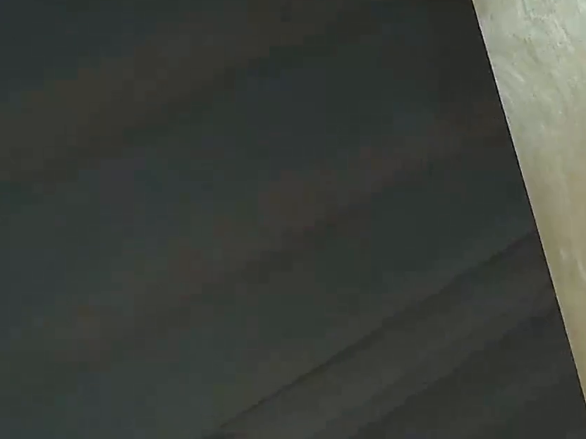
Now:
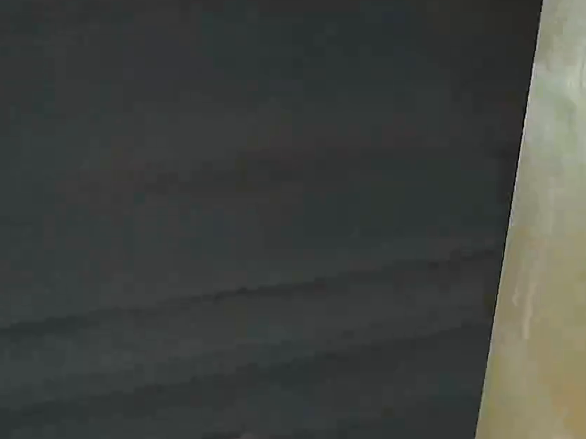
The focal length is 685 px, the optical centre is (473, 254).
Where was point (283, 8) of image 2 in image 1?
[241, 91]
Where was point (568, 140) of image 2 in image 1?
[540, 78]
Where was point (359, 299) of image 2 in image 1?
[429, 328]
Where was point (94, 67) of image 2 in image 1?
[96, 220]
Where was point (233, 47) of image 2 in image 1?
[212, 147]
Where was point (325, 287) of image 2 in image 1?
[393, 330]
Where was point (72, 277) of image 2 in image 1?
[160, 418]
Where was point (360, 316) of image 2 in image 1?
[437, 343]
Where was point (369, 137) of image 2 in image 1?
[372, 174]
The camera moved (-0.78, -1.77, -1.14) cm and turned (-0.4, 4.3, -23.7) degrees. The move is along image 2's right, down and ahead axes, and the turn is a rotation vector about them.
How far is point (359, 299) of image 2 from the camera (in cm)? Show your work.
Match in image 1: (429, 328)
Lens distortion: small
Without the rotation = (429, 328) rotated by (0.4, -4.3, 23.7) degrees = (353, 289)
Parallax in y = 289 - 299 = -10 px
Pixels from centre = 289 - 254 = 35 px
Depth = (focal length × move down - pixels from centre × move ahead) / parallax = (685 × (-1.77) - 35 × (-1.14)) / (-10) = (-1212.45 - (-39.9)) / (-10) = -1172.55 / (-10) = 117.3 cm
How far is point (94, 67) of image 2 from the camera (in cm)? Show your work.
Match in image 1: (96, 220)
Lens distortion: too large to triangulate
Depth ≈ 80.7 cm
